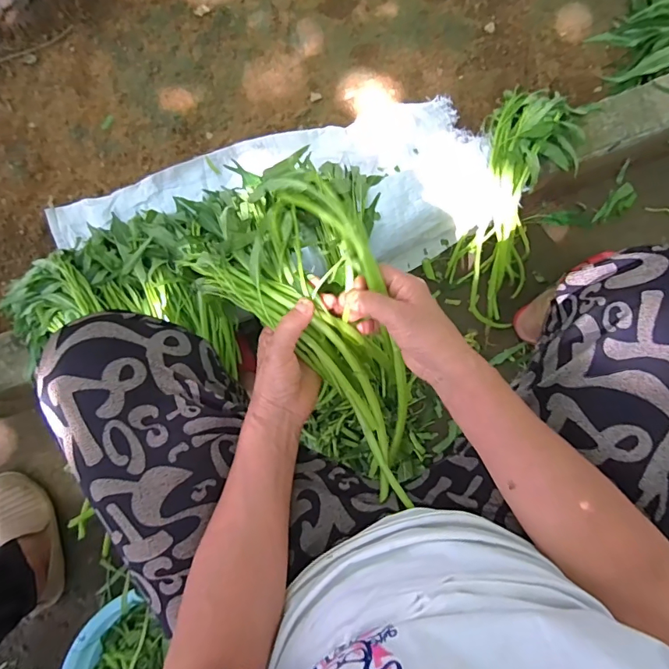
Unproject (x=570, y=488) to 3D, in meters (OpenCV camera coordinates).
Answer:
(0.181, 0.118, 0.352)

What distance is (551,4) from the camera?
90.6cm

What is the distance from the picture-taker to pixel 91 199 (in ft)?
2.589

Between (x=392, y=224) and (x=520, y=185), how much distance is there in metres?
0.217

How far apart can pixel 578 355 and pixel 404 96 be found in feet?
2.266

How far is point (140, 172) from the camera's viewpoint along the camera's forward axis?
2.686ft

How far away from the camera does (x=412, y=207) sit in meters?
0.723

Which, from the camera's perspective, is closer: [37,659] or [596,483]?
[596,483]

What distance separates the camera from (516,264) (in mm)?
811

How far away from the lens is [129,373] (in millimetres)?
385

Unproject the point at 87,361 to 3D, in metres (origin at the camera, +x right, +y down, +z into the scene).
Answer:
(-0.215, 0.023, 0.380)

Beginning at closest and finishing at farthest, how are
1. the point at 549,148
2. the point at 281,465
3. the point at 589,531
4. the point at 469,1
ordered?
the point at 589,531
the point at 281,465
the point at 549,148
the point at 469,1

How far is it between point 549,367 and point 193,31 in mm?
930

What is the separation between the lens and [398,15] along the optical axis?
0.893 meters

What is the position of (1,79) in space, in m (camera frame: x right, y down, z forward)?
(-0.642, -0.494, 0.811)

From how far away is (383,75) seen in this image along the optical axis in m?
0.878

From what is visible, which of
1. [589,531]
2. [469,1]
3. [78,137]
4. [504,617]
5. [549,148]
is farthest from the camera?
[469,1]

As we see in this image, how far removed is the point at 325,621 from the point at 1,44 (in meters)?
1.121

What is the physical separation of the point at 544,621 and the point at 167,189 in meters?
0.817

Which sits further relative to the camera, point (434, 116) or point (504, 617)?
point (434, 116)

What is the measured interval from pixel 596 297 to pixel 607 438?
132 millimetres

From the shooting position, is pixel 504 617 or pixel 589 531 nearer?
pixel 504 617

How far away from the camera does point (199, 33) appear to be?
2.854 ft
